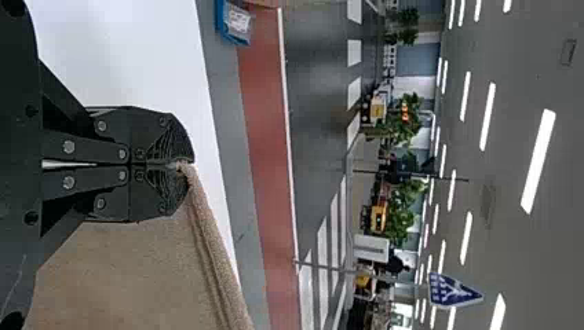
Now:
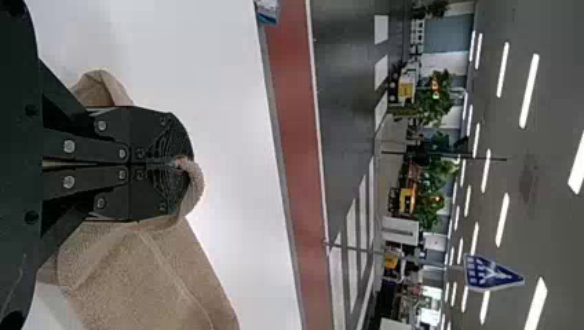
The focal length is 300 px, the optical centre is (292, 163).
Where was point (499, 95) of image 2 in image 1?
[462, 119]
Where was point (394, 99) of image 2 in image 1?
[366, 120]
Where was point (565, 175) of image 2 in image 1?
[518, 196]
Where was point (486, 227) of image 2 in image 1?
[452, 245]
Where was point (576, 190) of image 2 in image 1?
[527, 210]
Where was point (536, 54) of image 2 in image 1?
[493, 83]
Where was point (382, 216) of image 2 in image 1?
[354, 234]
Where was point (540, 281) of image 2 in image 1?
[499, 297]
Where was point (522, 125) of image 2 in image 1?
[482, 148]
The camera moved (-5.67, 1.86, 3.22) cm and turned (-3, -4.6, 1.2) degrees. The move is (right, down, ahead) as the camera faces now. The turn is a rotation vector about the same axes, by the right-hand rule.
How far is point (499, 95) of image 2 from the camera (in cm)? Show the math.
Same point in image 1: (462, 119)
Lens distortion: small
Corrected for the turn = (462, 119) rotated by (3, 4.6, -1.2) degrees = (496, 96)
Disparity in x = 496 - 499 = -3 px, too small to triangulate
Estimated depth ~ 745.2 cm
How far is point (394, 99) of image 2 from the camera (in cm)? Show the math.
Same point in image 1: (366, 120)
Lens distortion: small
Corrected for the turn = (366, 120) rotated by (3, 4.6, -1.2) degrees = (392, 101)
Disparity in x = 392 - 394 = -2 px, too small to triangulate
Estimated depth ~ 863.1 cm
